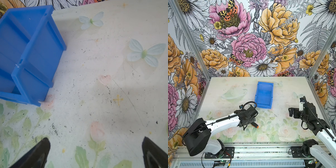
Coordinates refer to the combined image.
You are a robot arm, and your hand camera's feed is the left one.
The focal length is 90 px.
the bin located at [11, 50] range from camera (inches): 12
jaw alignment to the bin located at [11, 50] (inches): 10 to the left / 2 up
